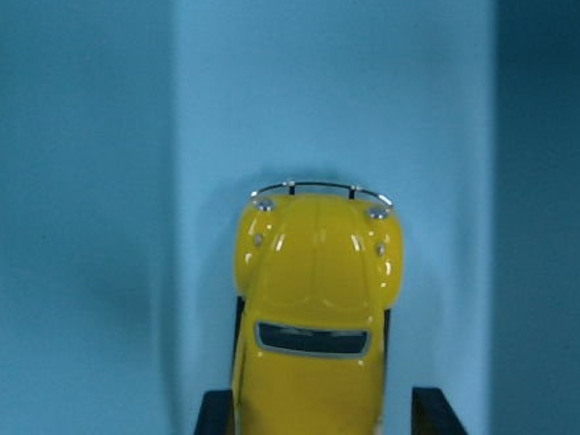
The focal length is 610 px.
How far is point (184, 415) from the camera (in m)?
0.193
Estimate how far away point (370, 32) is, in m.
0.183
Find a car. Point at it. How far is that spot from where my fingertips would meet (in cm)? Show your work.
Where the fingertips would meet: at (322, 427), depth ≈ 16.0 cm
Car: at (313, 335), depth ≈ 15.3 cm
Ahead = object depth − fingertip depth = 15.3 − 16.0 = -0.7 cm
Right of the fingertips ≈ -0.3 cm
Down from the fingertips ≈ -2.6 cm
Distance = √(ahead² + right² + down²) = √((-0.7)² + (-0.3)² + (-2.6)²) = 2.7 cm
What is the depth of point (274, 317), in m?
0.155
